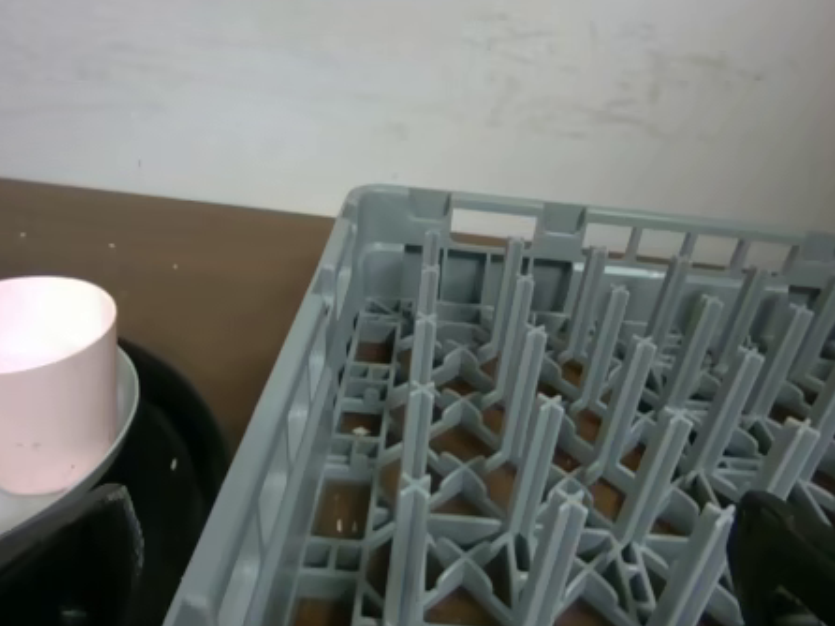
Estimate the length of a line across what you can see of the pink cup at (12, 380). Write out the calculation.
Actual size ~ 9.8 cm
Edge pixels: (12, 280), (12, 491)
Size in the image = 491 - 280 = 211 px
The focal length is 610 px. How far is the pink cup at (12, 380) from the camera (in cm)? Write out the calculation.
Distance from the camera = focal length * actual size / size in the image = 610 * 9.8 / 211 = 28.3 cm
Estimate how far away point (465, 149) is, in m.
0.594
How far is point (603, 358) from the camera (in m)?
0.380
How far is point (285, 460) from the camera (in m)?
0.226
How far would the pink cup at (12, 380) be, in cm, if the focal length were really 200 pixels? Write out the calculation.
Distance from the camera = focal length * actual size / size in the image = 200 * 9.8 / 211 = 9.3 cm
